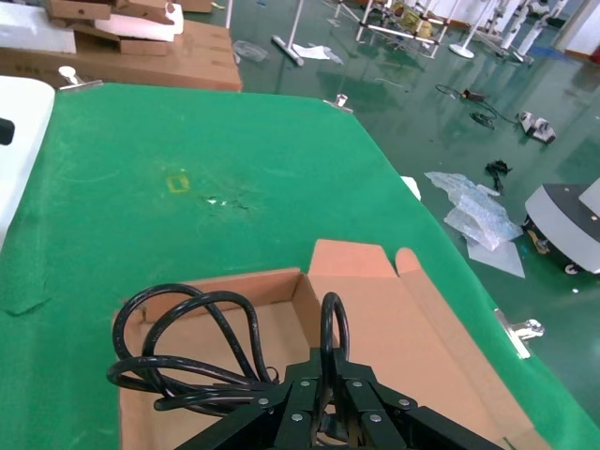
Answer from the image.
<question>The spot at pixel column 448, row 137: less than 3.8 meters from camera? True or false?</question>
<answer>true</answer>
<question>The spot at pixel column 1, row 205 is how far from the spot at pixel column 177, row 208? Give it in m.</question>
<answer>About 0.21 meters apart.</answer>
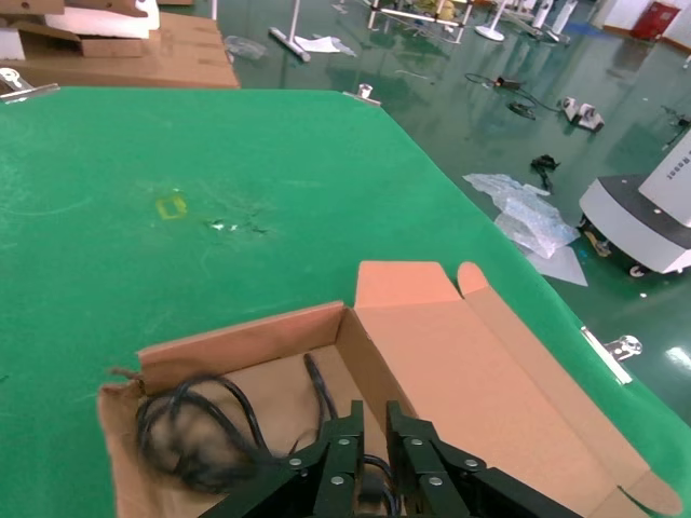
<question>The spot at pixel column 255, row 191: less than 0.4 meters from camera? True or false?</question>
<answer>false</answer>
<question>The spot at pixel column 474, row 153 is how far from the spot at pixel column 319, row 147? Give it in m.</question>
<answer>About 2.11 meters apart.</answer>
